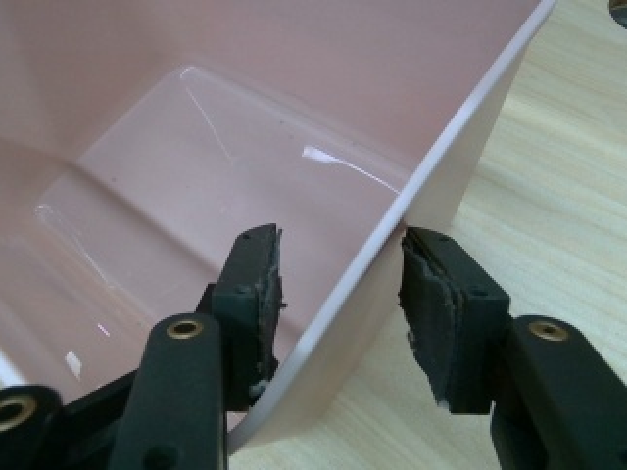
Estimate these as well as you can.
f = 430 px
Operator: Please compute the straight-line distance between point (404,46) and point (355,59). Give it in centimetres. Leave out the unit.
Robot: 2.8
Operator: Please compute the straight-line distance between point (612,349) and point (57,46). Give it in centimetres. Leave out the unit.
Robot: 30.1
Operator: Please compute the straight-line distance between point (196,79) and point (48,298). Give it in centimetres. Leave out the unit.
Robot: 15.8
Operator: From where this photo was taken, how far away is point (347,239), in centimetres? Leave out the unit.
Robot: 21.7
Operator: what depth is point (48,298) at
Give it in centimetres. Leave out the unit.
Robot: 22.3
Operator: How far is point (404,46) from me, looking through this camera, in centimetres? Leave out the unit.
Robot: 17.7
